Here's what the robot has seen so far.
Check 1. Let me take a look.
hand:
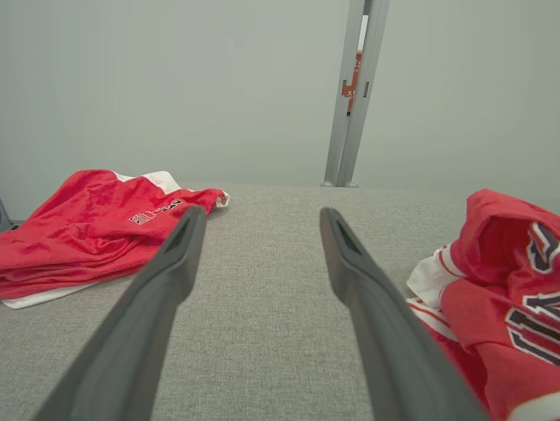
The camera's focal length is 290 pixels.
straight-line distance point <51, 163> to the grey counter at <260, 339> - 31.6 inches.
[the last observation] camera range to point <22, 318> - 8.6 inches.
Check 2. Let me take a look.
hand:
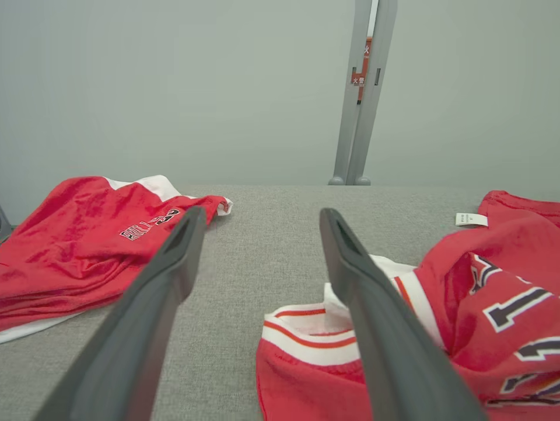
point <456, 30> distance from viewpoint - 22.8 inches.
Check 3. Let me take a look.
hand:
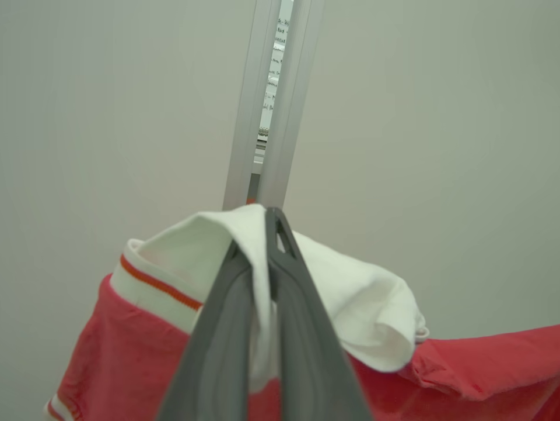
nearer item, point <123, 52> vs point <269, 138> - Point <123, 52>.
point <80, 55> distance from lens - 10.2 inches.
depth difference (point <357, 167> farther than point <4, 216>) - 6.4 inches.
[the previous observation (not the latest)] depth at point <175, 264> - 3.0 inches.
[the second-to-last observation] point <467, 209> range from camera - 15.0 inches.
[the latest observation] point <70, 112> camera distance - 10.4 inches.
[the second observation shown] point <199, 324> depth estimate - 8.6 inches.
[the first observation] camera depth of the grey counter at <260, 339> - 8.8 inches.
